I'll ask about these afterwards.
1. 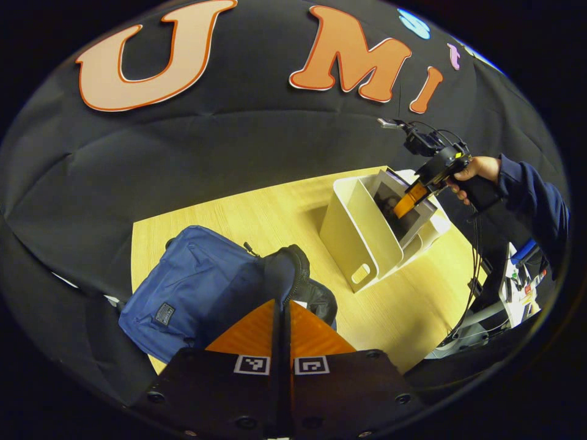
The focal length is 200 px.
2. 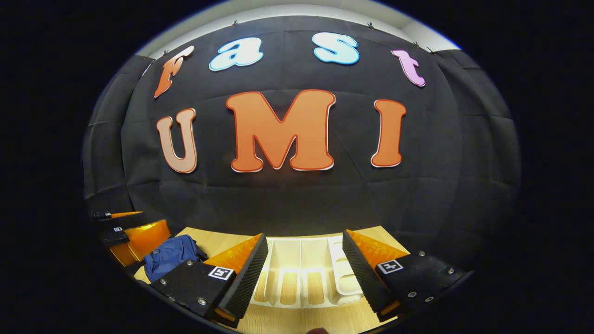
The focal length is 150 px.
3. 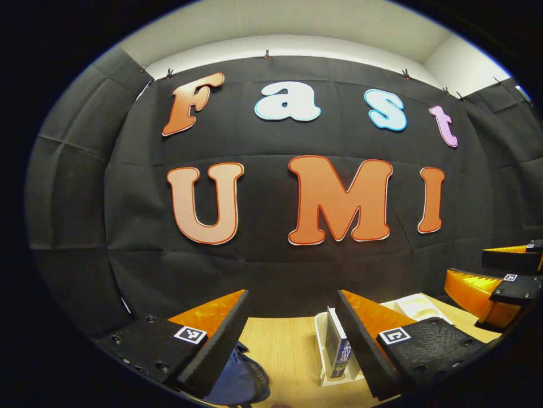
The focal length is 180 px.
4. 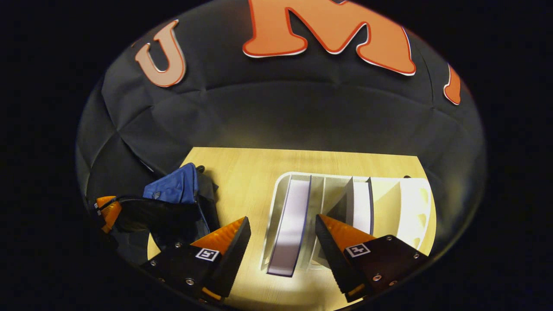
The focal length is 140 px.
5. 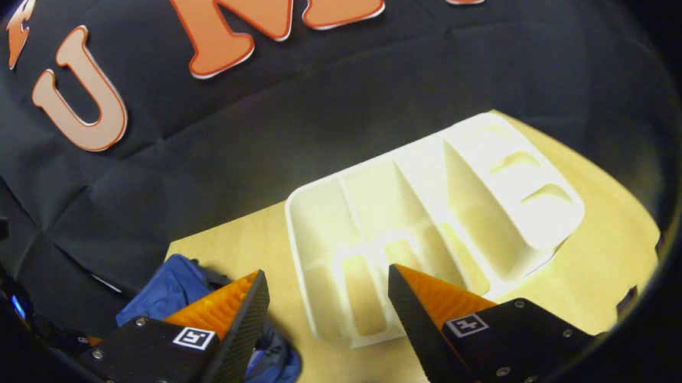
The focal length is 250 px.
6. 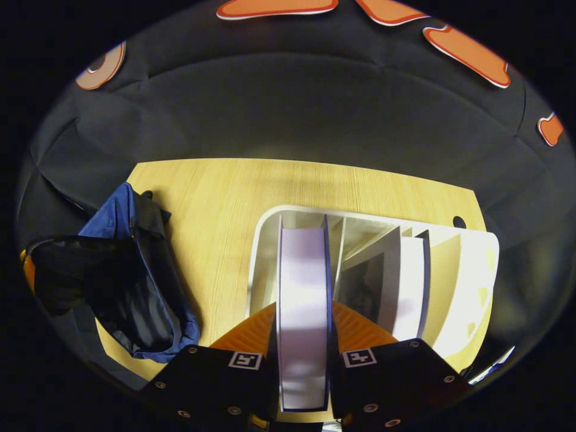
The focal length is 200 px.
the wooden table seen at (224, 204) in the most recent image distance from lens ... 37.8 centimetres
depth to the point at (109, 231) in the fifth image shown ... 41.4 centimetres
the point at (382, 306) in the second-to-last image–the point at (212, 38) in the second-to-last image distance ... 53.1 centimetres
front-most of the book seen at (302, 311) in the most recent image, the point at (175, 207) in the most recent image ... the book seen at (302, 311) in the most recent image
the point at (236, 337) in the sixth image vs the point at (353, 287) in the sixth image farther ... the point at (353, 287) in the sixth image
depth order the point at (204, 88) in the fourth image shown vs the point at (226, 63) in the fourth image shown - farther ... the point at (204, 88) in the fourth image shown
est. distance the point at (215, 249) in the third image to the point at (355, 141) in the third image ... 45.8 centimetres
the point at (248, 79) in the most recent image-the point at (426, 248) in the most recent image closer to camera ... the point at (426, 248) in the most recent image
